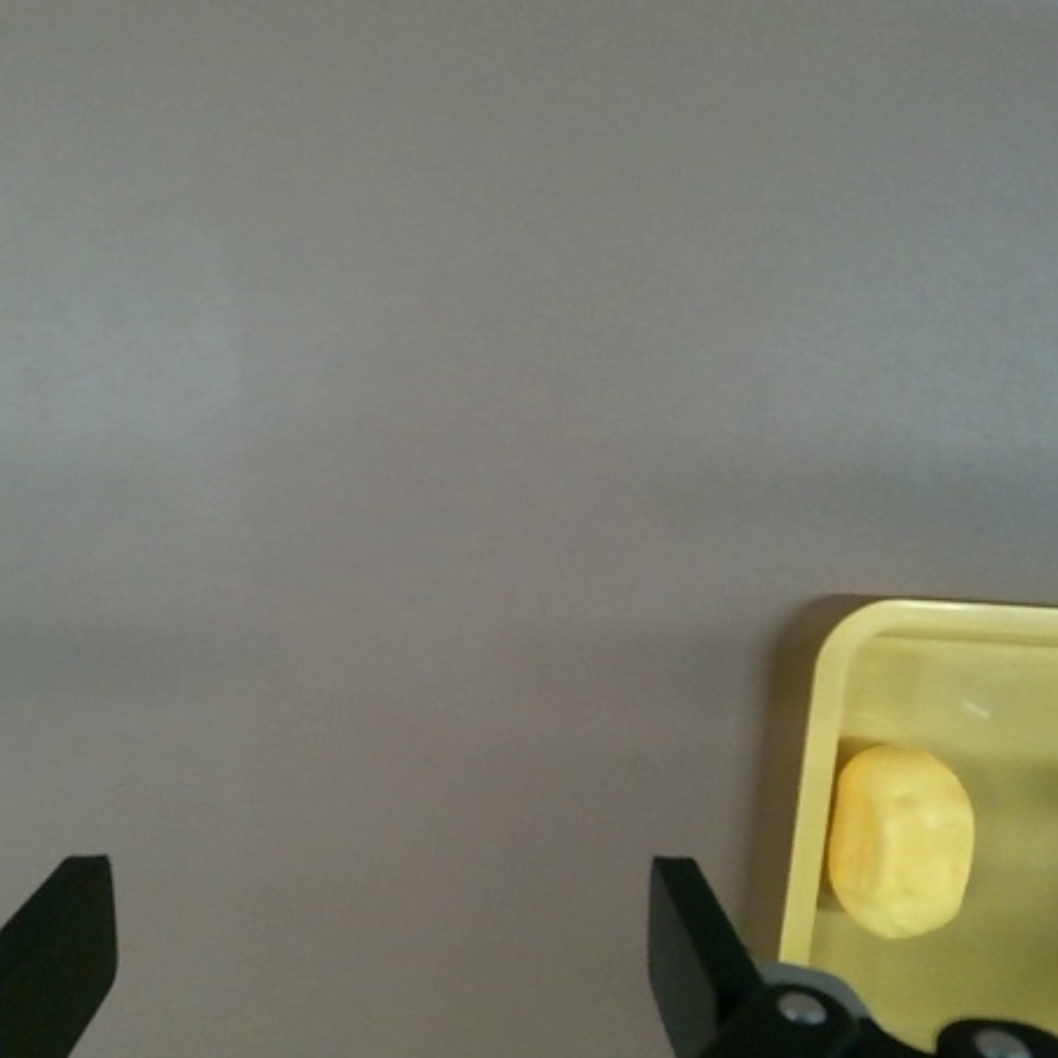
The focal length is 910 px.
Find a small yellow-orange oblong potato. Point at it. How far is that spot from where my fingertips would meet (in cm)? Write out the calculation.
Where the fingertips would meet: at (384, 916), depth ~ 16.4 cm
Small yellow-orange oblong potato: at (899, 855), depth ~ 42.2 cm
Forward = object depth - fingertip depth = 42.2 - 16.4 = 25.8 cm
Right of the fingertips ~ 22.5 cm
Down from the fingertips ~ 7.0 cm
Total distance = sqrt(forward**2 + right**2 + down**2) = sqrt(25.8**2 + 22.5**2 + 7.0**2) = 34.9 cm
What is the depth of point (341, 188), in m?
0.438
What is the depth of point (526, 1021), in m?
0.495
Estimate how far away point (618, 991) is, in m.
0.488
